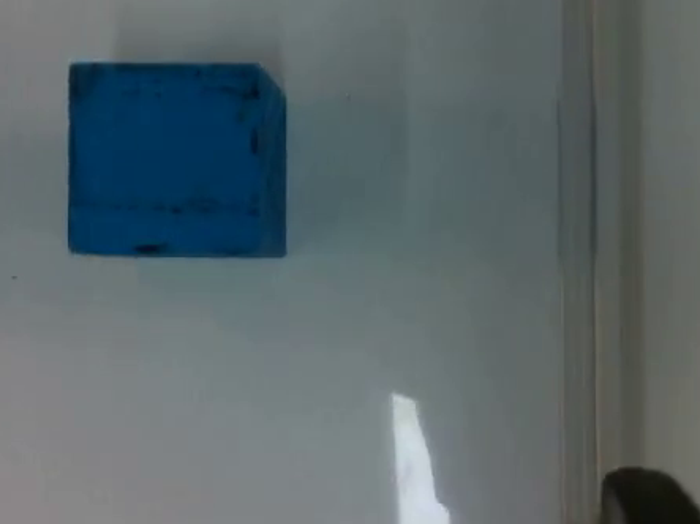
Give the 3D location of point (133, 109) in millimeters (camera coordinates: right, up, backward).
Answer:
(-55, 39, -246)

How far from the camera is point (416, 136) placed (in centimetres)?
29.3

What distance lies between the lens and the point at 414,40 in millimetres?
294

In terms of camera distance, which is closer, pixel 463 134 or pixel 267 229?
pixel 267 229

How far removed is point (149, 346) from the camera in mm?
298

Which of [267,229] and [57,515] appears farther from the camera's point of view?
[57,515]

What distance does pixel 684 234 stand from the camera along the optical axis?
28.9 cm

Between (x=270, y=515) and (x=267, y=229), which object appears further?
(x=270, y=515)

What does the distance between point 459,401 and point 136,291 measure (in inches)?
4.12

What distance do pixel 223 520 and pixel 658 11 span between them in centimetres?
20.3

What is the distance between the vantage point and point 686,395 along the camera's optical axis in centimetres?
28.7

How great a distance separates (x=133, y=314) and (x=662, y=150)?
16.9 cm

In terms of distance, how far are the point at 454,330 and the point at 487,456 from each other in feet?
0.128

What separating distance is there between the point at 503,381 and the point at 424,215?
0.055m

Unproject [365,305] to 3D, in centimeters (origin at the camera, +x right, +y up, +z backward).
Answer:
(0.5, -1.3, -29.2)

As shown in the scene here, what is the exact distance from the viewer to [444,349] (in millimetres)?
290

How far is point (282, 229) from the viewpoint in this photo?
0.284 m

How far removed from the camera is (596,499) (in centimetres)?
28.5

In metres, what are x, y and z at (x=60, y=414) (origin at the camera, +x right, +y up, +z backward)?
(-0.089, -0.047, -0.300)

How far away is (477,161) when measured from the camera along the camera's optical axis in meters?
0.291

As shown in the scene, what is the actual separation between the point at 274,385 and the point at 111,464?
5.6cm
